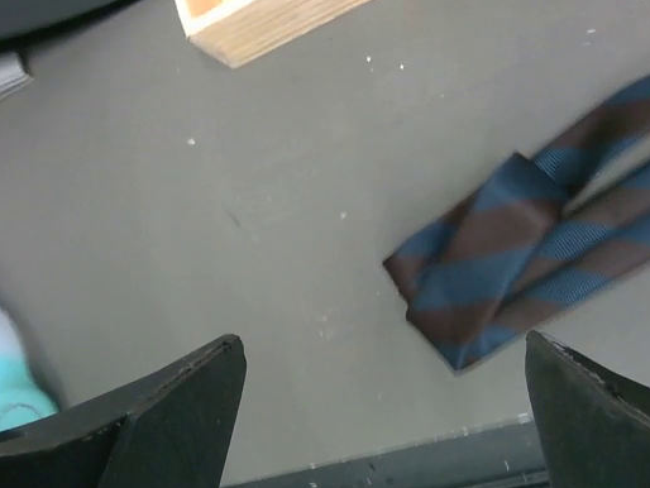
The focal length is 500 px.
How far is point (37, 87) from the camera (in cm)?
36.3
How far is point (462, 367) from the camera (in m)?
0.24
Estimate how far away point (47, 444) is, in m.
0.07
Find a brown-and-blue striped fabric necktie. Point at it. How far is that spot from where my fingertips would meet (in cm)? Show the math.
Where the fingertips would meet: at (382, 345), depth ≈ 14.9 cm
Brown-and-blue striped fabric necktie: at (503, 262), depth ≈ 21.7 cm
Forward = object depth - fingertip depth = 21.7 - 14.9 = 6.8 cm
Right of the fingertips ≈ 5.4 cm
Down from the fingertips ≈ -2.8 cm
Distance = √(forward² + right² + down²) = √(6.8² + 5.4² + (-2.8)²) = 9.1 cm
